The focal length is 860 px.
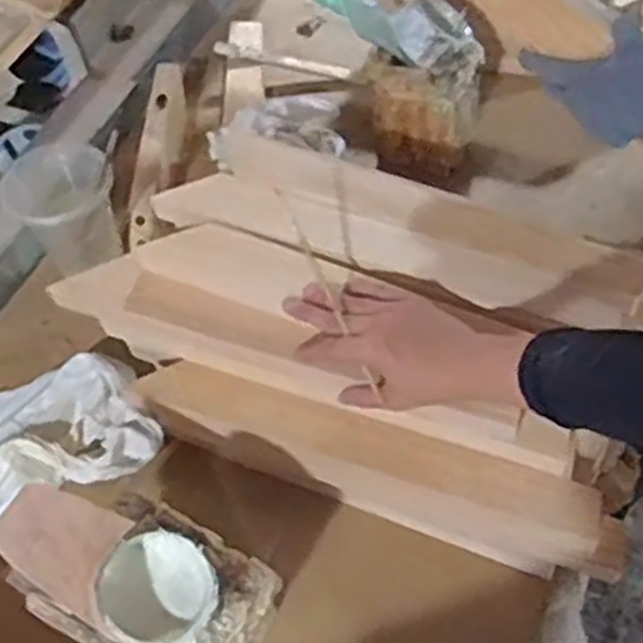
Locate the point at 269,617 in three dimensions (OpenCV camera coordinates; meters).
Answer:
(-0.046, 0.267, 0.773)

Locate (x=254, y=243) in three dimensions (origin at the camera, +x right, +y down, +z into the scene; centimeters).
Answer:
(-5.9, -6.8, 77.9)

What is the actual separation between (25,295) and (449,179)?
519 mm

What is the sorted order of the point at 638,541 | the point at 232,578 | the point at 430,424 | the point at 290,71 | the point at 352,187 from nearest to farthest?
the point at 232,578, the point at 430,424, the point at 352,187, the point at 290,71, the point at 638,541

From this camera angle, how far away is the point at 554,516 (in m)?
0.70

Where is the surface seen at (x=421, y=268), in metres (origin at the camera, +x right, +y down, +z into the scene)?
(0.087, -0.046, 0.751)

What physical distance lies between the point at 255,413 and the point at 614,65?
437 mm

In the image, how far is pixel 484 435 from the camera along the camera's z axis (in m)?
0.72

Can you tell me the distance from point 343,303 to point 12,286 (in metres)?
0.45

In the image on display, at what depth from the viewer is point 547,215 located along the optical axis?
3.366ft

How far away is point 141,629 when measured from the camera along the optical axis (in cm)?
59.5

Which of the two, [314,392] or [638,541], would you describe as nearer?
[314,392]

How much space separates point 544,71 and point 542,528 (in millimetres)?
402

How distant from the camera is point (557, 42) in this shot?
2.458 feet

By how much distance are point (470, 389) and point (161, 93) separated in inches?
25.24

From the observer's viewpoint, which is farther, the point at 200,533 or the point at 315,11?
the point at 315,11

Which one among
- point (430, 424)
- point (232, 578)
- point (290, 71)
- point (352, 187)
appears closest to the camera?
point (232, 578)

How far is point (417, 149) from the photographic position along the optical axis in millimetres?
1047

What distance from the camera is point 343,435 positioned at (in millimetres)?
769

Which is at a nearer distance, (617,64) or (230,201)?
(617,64)

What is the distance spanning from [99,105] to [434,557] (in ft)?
2.18

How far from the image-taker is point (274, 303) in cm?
74.6

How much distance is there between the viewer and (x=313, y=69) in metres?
1.18
